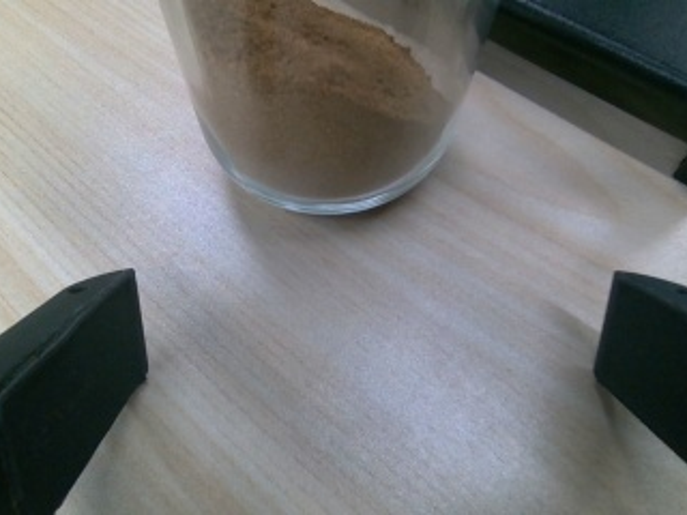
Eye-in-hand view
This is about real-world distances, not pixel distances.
distance point [181, 207] to point [144, 123]:
4.1 centimetres
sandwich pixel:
Not visible
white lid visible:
N
range to the brown-powder jar at [323, 97]:
10.7 centimetres
